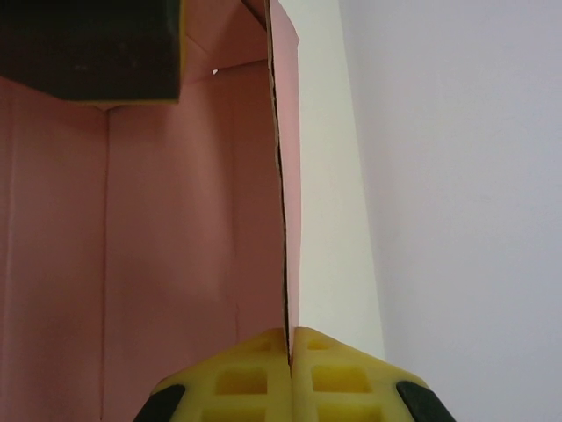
Depth reading at pixel x=498, y=179?
(A) 932 millimetres
(B) 436 millimetres

(B) 436 millimetres

Taking pixel x=310, y=181 as the reference, how far behind it is pixel x=471, y=18 in depth?
(A) 76 millimetres
(B) 147 millimetres

(A) 76 millimetres

Pixel x=471, y=18 and pixel x=332, y=331: distance?
(A) 412 millimetres
(B) 876 millimetres
(C) 193 millimetres
(D) 1864 millimetres

(A) 412 millimetres

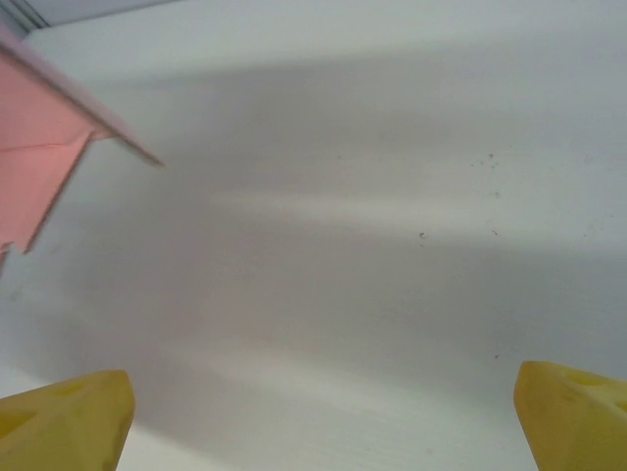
Depth reading at pixel x=257, y=26?
(A) 285 millimetres
(B) 129 millimetres
(C) 192 millimetres
(D) 423 millimetres

(D) 423 millimetres

Taking pixel x=573, y=272 as the reference, how far behind it is pixel x=2, y=332 in depth?
(A) 190 millimetres
(B) 129 millimetres

(B) 129 millimetres

Pixel x=382, y=29 and pixel x=174, y=172: distance?
(A) 2066 millimetres
(B) 232 millimetres
(C) 480 millimetres
(D) 996 millimetres

(B) 232 millimetres

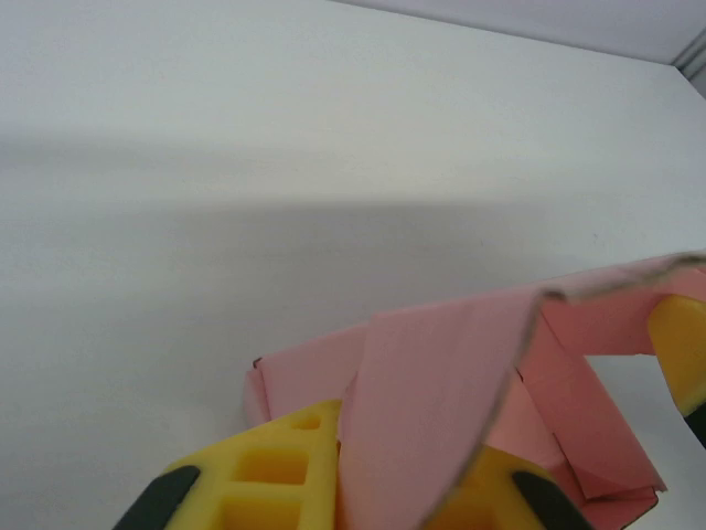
Depth reading at pixel x=291, y=128?
(A) 484 millimetres
(B) 295 millimetres

(B) 295 millimetres

Pixel x=291, y=128 and pixel x=387, y=247: distance?
(A) 202 millimetres
(B) 108 millimetres

(B) 108 millimetres

